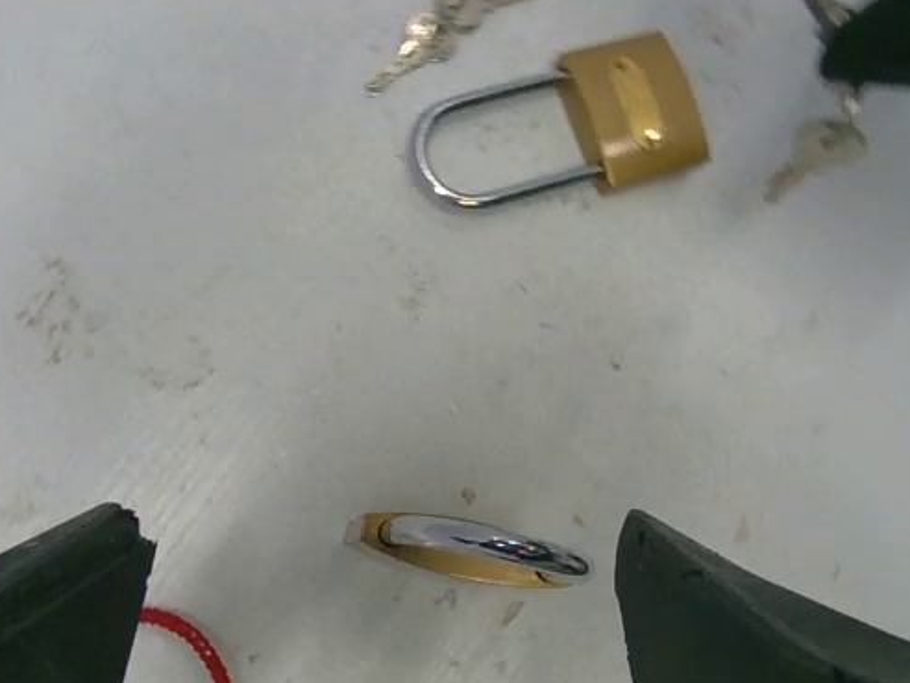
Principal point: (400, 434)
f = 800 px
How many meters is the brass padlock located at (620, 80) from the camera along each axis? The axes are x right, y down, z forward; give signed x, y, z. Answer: 0.084, -0.135, 0.306
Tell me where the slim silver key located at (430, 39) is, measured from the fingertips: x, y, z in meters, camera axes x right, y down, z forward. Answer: 0.017, -0.171, 0.163
